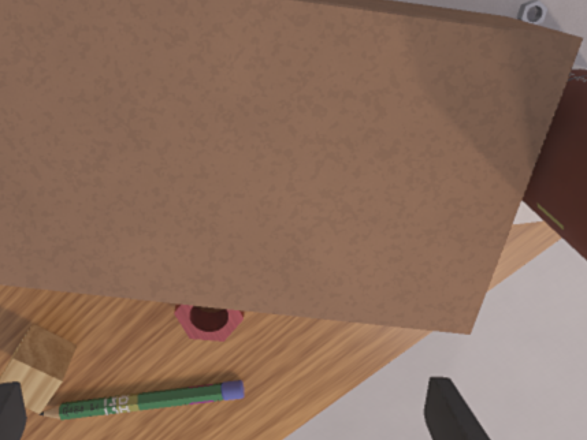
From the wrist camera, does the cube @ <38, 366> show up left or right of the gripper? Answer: left
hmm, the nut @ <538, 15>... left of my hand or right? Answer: right
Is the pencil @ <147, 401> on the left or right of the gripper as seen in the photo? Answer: left
